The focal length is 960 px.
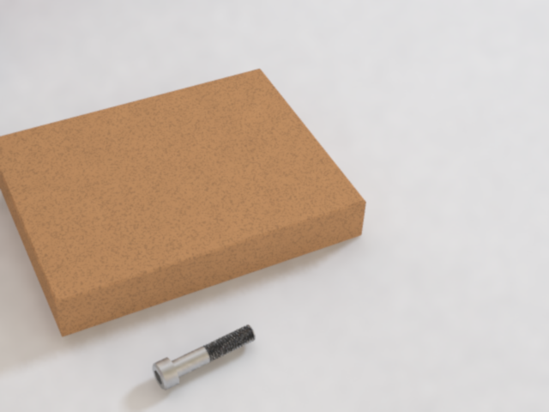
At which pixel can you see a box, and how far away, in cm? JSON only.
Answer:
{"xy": [171, 196], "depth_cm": 45.5}

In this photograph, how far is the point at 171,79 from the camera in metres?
0.561

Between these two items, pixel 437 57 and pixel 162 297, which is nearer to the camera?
pixel 162 297

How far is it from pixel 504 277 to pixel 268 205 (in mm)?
118

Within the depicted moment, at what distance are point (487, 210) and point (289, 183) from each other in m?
0.106

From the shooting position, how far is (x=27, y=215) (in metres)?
0.442

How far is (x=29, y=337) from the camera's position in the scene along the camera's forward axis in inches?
16.62

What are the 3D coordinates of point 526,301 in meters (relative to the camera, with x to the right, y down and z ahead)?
(0.118, 0.045, 0.447)

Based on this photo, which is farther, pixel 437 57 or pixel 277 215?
pixel 437 57

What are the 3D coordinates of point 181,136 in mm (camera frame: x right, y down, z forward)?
(-47, -36, 487)

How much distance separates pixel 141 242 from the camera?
0.432m

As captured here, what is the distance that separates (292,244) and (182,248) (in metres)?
0.055

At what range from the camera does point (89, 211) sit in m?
0.446

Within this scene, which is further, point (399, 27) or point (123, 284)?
point (399, 27)

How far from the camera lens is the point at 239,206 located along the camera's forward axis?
452mm

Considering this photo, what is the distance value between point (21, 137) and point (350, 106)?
0.185 meters

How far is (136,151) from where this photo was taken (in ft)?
1.566

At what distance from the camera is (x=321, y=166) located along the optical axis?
0.474 m
